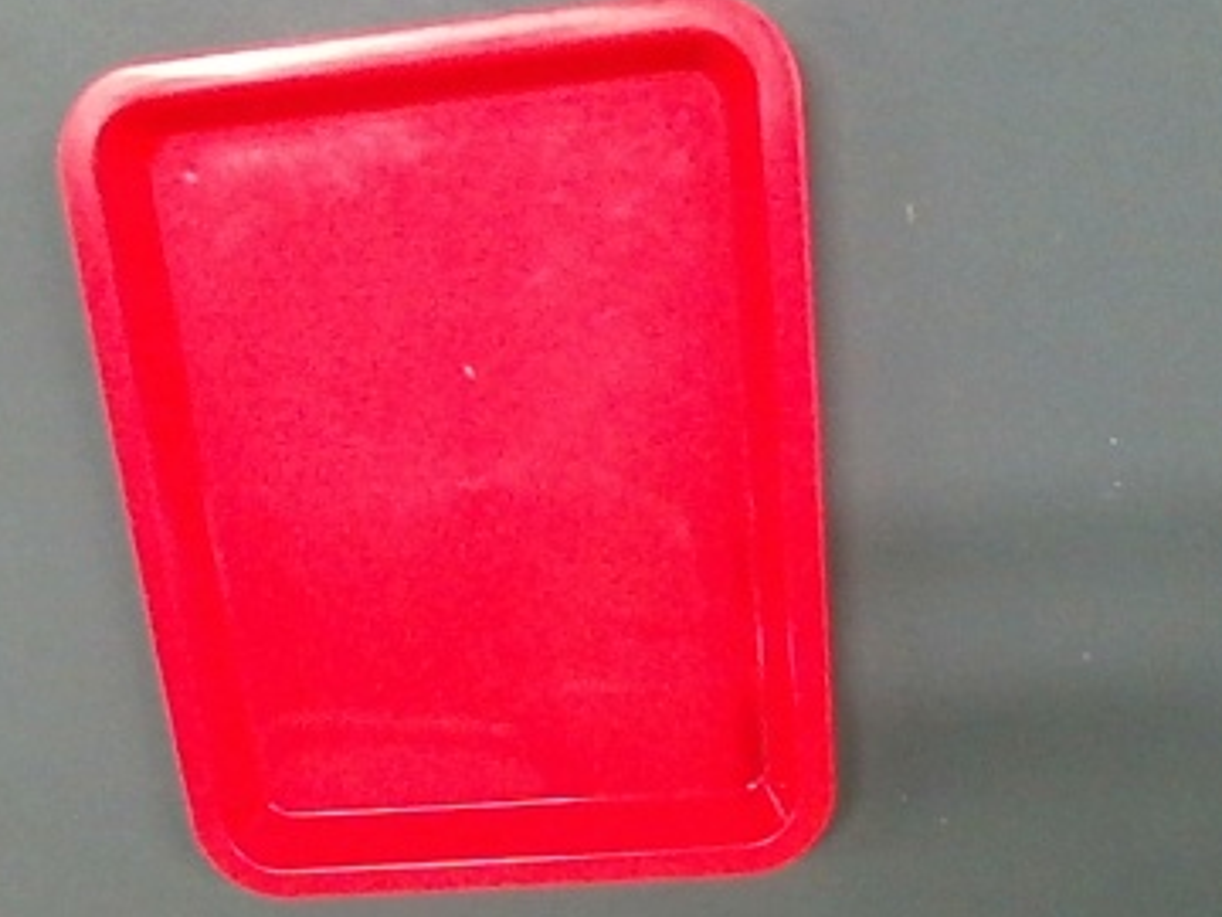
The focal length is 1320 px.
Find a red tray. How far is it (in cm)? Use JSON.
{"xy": [449, 300], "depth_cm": 50.1}
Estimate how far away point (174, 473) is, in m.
0.517
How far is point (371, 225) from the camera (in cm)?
49.6
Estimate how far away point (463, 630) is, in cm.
54.2
